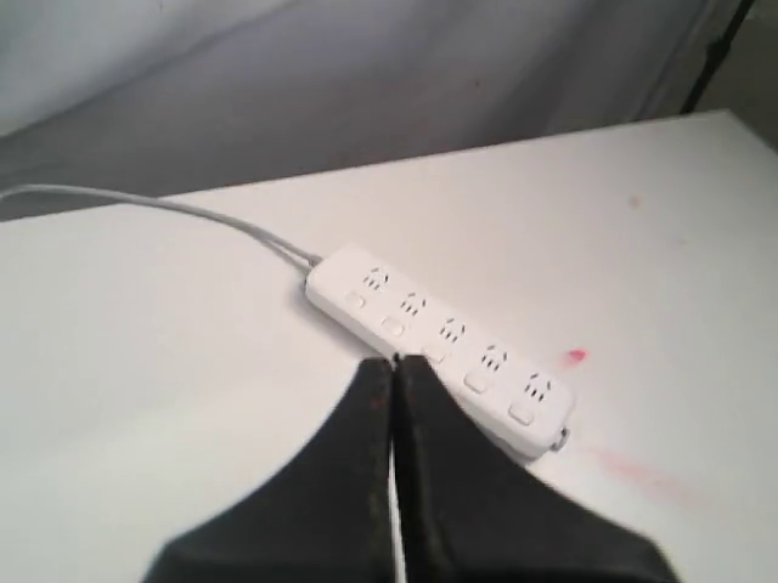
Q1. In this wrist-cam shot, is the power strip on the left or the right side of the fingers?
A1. right

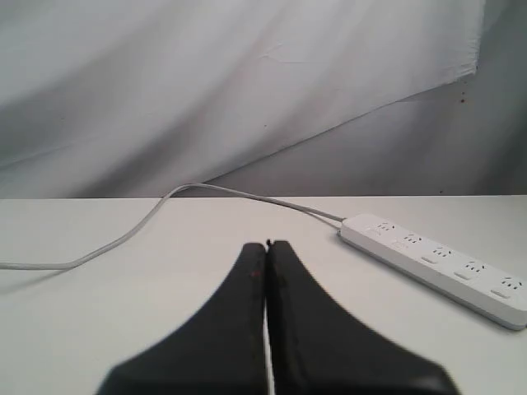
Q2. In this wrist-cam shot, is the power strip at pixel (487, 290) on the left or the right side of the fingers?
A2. right

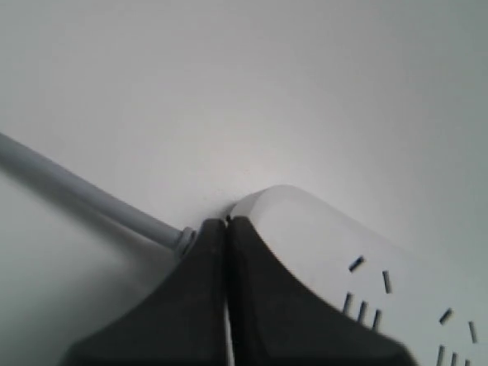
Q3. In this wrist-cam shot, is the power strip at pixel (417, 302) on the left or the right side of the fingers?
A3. right

